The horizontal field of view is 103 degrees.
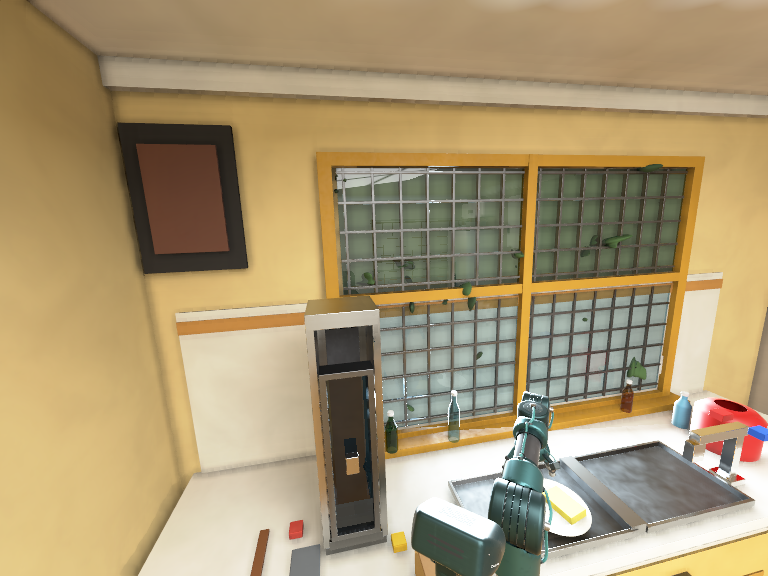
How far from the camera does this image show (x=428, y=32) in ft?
3.40

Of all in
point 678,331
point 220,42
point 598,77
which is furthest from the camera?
point 678,331

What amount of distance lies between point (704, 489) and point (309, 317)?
69.88 inches

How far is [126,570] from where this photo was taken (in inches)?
41.98

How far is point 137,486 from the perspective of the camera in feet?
3.79

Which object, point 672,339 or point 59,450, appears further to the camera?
point 672,339

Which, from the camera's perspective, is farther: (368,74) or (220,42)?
(368,74)

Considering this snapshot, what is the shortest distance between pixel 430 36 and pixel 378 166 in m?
0.49

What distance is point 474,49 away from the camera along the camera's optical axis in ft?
3.75

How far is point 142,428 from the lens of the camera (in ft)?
3.96

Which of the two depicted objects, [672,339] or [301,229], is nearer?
[301,229]

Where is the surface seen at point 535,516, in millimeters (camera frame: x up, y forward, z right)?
(-445, 592, 295)

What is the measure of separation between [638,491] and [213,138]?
2.27m

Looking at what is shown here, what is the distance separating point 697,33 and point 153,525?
9.172 feet

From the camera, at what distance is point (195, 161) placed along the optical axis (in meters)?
1.20

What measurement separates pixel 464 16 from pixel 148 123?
1.20 meters

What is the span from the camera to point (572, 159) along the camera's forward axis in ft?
4.96

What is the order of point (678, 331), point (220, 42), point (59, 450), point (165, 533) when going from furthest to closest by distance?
point (678, 331)
point (165, 533)
point (220, 42)
point (59, 450)

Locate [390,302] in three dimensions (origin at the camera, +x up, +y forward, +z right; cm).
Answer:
(-7.0, 146.4, 3.1)

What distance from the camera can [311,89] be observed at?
4.087ft

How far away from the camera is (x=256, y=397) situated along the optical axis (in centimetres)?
145.4

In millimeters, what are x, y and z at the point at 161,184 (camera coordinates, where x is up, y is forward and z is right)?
(407, 1196, -875)

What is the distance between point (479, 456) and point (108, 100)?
219.2 centimetres
